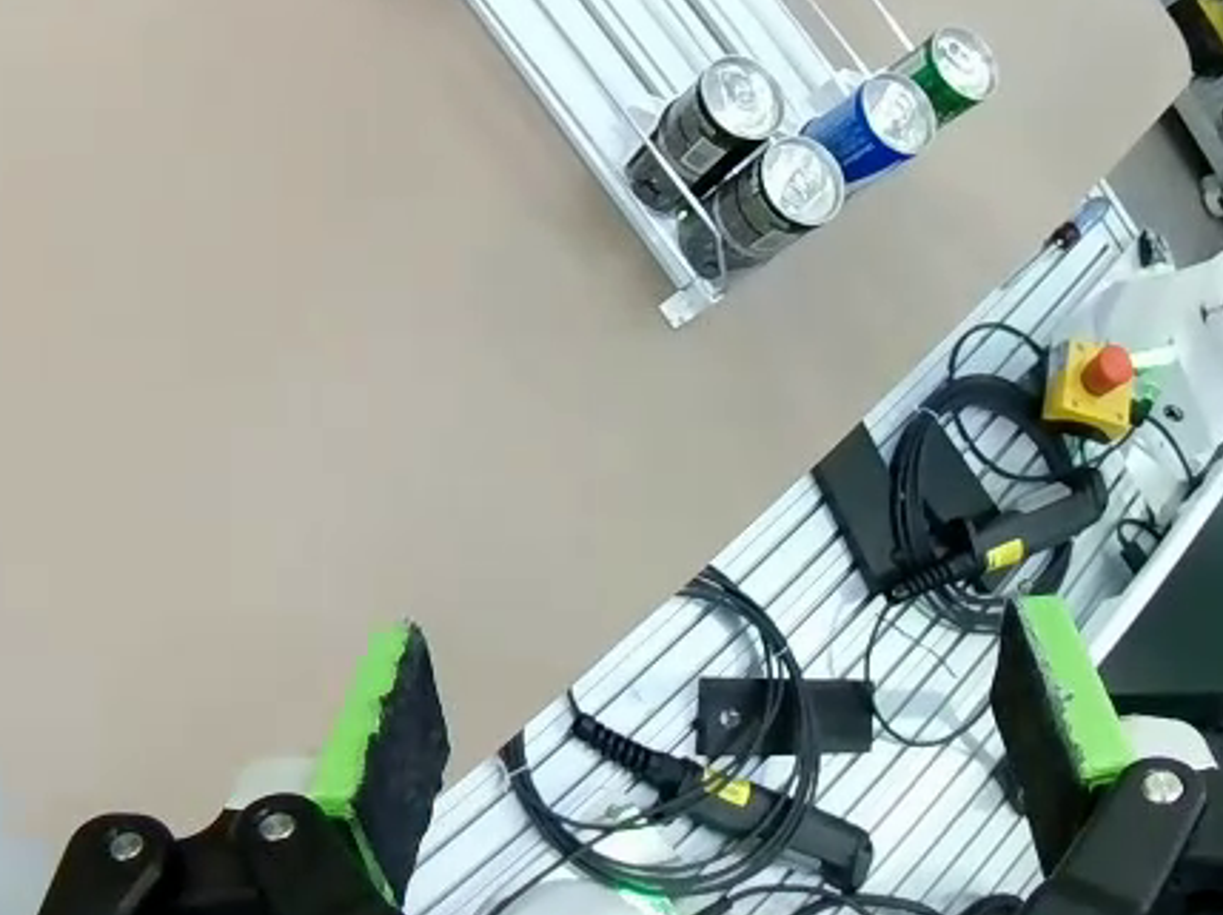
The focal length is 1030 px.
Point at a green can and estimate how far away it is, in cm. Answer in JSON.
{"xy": [956, 66], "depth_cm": 59.4}
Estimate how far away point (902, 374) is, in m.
0.700
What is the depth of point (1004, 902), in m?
0.764
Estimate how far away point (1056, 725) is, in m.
0.107
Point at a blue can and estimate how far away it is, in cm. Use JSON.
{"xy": [885, 123], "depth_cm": 56.0}
